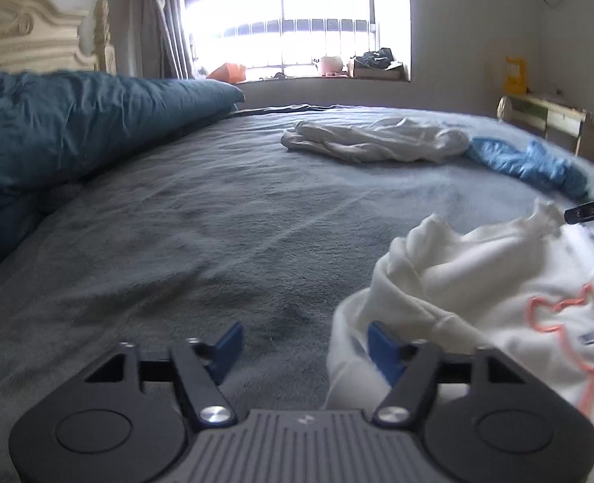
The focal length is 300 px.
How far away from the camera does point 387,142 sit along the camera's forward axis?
48.9 centimetres

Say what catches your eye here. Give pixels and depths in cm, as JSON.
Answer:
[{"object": "white sweatshirt", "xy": [483, 271], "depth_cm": 20.3}, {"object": "bed", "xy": [181, 230], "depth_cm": 33.3}]

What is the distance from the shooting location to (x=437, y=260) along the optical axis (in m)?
0.207

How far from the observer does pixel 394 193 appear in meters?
0.373

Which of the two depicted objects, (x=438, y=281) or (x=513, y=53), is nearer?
(x=438, y=281)

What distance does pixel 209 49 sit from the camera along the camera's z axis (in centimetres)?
212.7

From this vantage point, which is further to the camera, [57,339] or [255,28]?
[255,28]

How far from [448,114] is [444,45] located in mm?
1008

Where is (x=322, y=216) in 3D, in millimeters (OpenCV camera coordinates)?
(28, -27, 331)

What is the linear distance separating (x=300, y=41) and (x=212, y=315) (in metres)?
2.664

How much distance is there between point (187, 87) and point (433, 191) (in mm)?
816

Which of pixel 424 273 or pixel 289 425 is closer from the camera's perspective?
pixel 289 425

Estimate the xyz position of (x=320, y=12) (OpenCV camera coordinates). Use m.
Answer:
(0.189, -1.992, 2.051)

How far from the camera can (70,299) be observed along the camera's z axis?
23.2 cm

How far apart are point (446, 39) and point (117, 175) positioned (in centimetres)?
209.6

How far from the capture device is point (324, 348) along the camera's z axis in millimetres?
182

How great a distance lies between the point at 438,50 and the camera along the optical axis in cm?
157.0

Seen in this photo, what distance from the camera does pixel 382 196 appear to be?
0.367m
